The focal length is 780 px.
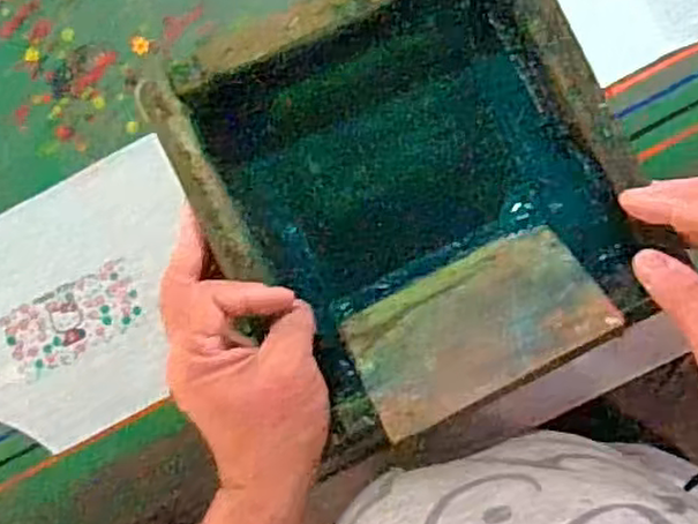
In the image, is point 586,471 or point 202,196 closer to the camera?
point 586,471

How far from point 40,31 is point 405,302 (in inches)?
12.99

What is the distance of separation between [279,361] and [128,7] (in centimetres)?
28.8

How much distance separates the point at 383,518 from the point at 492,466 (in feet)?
0.21

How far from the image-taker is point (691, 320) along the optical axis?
0.38 m

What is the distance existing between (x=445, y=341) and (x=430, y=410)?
0.141 ft

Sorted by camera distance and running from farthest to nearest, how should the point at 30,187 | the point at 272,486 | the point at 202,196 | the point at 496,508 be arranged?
the point at 30,187
the point at 202,196
the point at 272,486
the point at 496,508

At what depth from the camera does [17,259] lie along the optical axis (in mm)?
555

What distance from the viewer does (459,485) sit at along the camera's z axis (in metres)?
0.41

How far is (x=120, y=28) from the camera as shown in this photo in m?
0.55

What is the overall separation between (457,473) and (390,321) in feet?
0.33

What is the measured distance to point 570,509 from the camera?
371mm

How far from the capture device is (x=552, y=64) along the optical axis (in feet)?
1.52

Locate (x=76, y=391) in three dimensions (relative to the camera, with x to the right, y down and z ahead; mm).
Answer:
(-190, 90, 544)

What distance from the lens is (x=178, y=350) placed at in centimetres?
43.5

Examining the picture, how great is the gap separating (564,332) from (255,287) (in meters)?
0.18

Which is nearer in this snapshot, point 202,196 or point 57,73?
point 202,196

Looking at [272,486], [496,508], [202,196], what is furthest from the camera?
[202,196]

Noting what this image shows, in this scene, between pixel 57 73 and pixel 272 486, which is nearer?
pixel 272 486

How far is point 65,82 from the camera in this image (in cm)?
55.3

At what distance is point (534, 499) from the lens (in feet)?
1.26

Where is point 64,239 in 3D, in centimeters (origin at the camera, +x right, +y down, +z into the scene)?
(-20.2, -1.6, 54.9)

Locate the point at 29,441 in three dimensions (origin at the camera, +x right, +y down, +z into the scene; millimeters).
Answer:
(-227, 127, 555)
